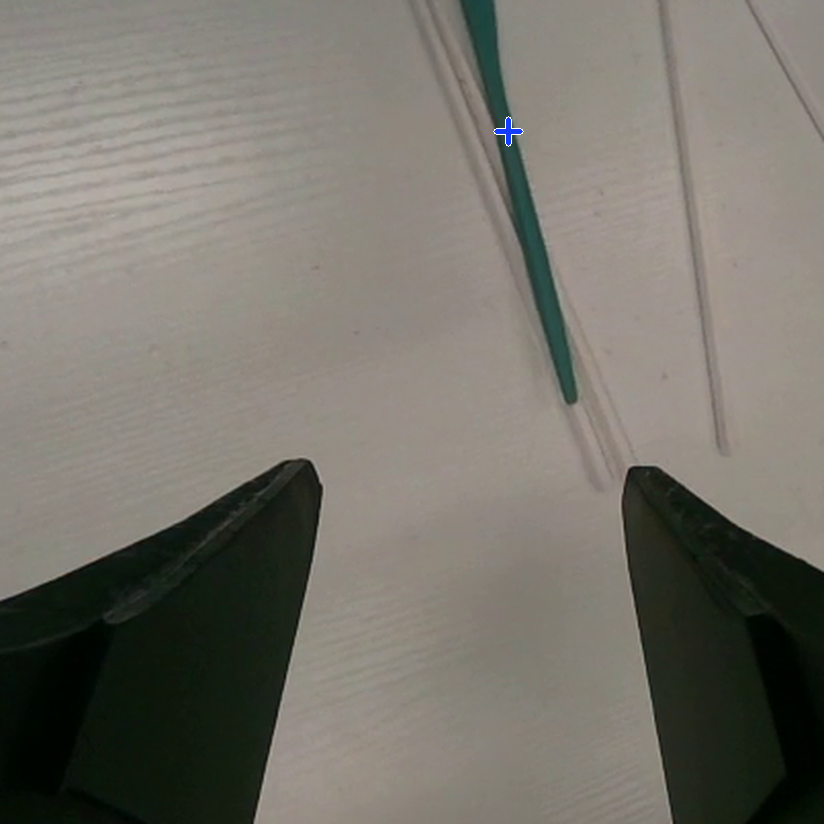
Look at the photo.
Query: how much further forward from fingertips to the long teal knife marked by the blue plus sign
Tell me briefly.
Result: That'd be 173 mm.
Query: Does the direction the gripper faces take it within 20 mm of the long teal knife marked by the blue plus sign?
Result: no
